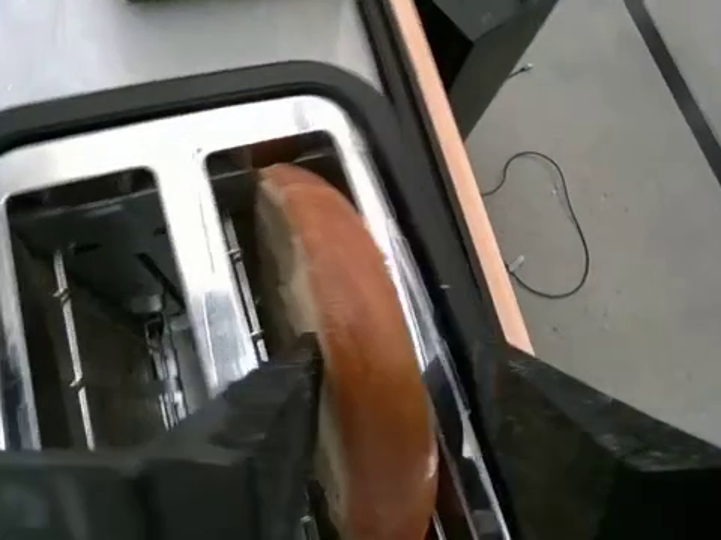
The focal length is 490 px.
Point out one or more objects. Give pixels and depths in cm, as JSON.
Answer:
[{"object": "tan bagel", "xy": [352, 360], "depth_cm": 9.1}]

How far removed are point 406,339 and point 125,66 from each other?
0.335 meters

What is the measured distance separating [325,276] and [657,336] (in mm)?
1382

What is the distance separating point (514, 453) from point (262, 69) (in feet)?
0.385

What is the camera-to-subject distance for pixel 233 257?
119 millimetres

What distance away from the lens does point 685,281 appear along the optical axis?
131.0cm

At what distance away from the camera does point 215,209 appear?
0.120 m

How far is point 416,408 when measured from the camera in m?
0.093

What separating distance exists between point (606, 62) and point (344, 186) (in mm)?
1701

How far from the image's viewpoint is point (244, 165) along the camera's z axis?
5.09 inches

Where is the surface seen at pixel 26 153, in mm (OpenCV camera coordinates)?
(-80, -28, 114)

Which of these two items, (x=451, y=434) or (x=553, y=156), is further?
(x=553, y=156)

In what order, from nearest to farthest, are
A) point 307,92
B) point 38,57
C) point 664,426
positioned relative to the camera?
1. point 664,426
2. point 307,92
3. point 38,57

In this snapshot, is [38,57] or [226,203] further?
[38,57]

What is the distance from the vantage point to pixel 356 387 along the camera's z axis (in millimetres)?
90

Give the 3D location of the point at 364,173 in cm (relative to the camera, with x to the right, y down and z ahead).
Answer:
(0.1, -2.6, 13.1)

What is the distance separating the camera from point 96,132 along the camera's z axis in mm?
120

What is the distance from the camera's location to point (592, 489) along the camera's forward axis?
63 mm
